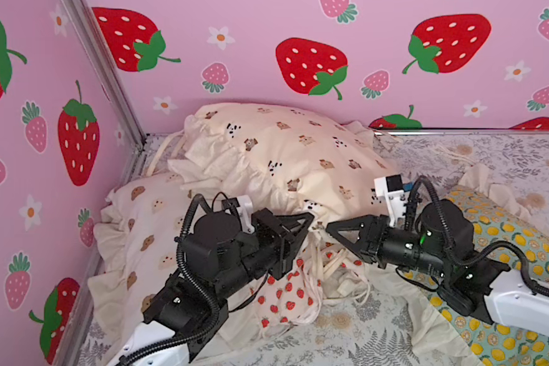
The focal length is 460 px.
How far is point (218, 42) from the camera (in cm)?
107.6
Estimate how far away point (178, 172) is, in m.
0.981
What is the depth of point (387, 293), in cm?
95.7
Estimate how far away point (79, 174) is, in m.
0.999
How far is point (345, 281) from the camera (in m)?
0.945
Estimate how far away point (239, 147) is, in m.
0.902
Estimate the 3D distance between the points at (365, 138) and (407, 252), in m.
0.581
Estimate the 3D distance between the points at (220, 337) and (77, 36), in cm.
71.1
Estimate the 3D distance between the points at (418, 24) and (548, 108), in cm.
45.6
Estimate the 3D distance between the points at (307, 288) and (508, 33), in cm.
73.8
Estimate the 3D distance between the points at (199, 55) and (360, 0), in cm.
40.3
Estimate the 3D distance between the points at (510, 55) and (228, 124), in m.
0.692
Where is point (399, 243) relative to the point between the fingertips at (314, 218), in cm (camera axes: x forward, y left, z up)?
-5.5, -13.1, -3.2
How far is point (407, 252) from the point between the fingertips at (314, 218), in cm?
16.0
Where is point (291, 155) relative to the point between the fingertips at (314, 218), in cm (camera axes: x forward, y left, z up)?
12.0, 4.7, 10.9
